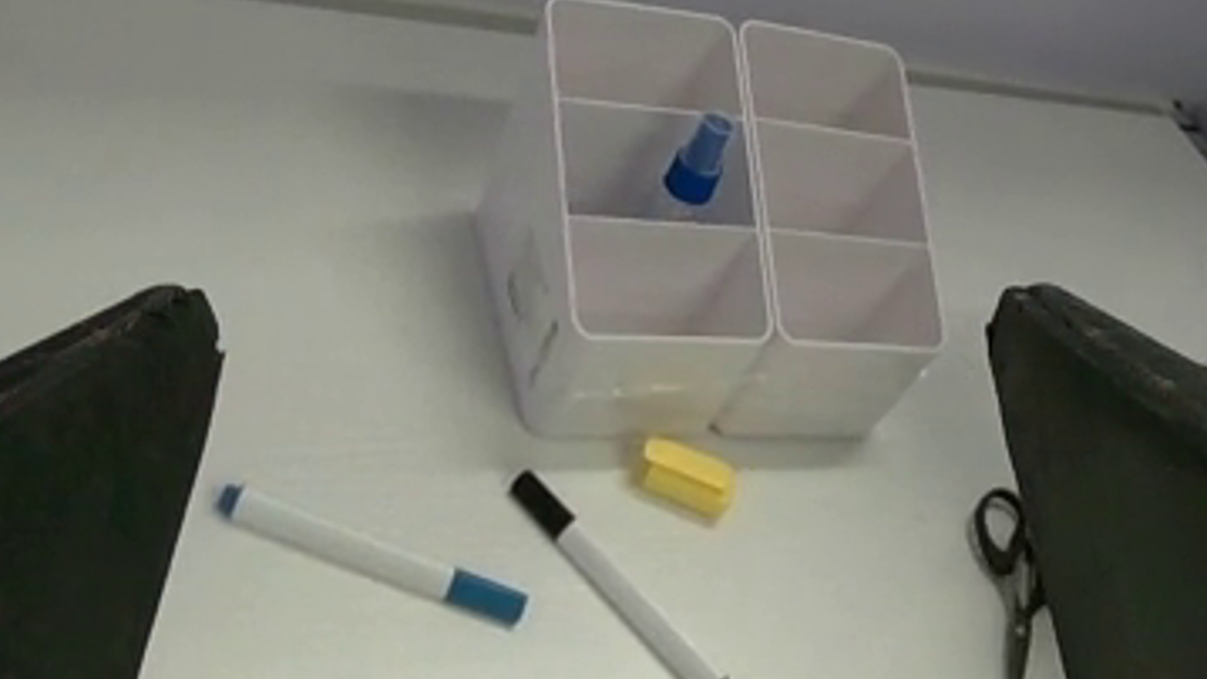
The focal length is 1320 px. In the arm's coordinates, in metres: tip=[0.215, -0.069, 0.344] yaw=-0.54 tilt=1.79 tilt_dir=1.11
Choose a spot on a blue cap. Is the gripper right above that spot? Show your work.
Blue cap: pixel (690, 179)
Where the gripper would land: below the image
Error right in the image ≈ 0.110 m
Error up in the image ≈ 0.341 m
Image right, in the arm's axes = (cos(yaw), sin(yaw)) = (cos(-0.54), sin(-0.54)) = (0.858, -0.514)
Image up, in the arm's axes = (-sin(yaw), cos(yaw)) = (0.514, 0.858)
Move = error right × image right + error up × image up = 0.110 × (0.858, -0.514) + 0.341 × (0.514, 0.858) = (0.270, 0.236) m
Goal = tip + move = (0.215, -0.069) + (0.270, 0.236) = (0.485, 0.167) m
Distance to move = √(0.270² + 0.236²) = 0.359 m
Lined up (within 0.02 m)? 0.359 ≥ 0.02, so no
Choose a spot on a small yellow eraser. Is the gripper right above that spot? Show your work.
Small yellow eraser: pixel (684, 475)
Where the gripper would land: below the image
Error right in the image ≈ 0.139 m
Error up in the image ≈ 0.256 m
Image right, in the arm's axes = (cos(yaw), sin(yaw)) = (cos(-0.54), sin(-0.54)) = (0.858, -0.514)
Image up, in the arm's axes = (-sin(yaw), cos(yaw)) = (0.514, 0.858)
Move = error right × image right + error up × image up = 0.139 × (0.858, -0.514) + 0.256 × (0.514, 0.858) = (0.251, 0.148) m
Goal = tip + move = (0.215, -0.069) + (0.251, 0.148) = (0.466, 0.079) m
Distance to move = √(0.251² + 0.148²) = 0.291 m
Lined up (within 0.02 m)? 0.291 ≥ 0.02, so no
